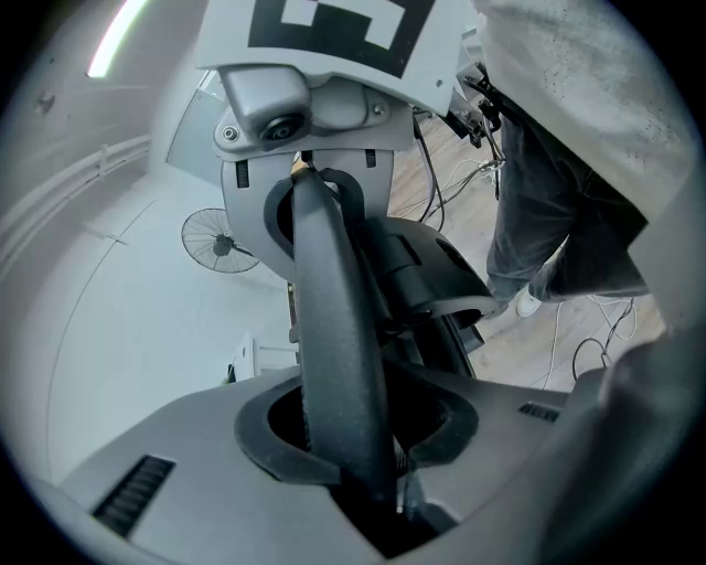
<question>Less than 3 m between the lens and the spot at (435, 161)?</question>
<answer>yes</answer>
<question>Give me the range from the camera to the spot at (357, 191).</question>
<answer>0.11 m</answer>
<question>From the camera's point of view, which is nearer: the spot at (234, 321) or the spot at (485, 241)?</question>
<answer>the spot at (485, 241)</answer>
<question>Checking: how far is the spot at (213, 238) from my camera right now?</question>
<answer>1.49 m</answer>
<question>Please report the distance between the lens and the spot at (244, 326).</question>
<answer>1.67 m</answer>
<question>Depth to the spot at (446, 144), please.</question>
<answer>1.45 m</answer>
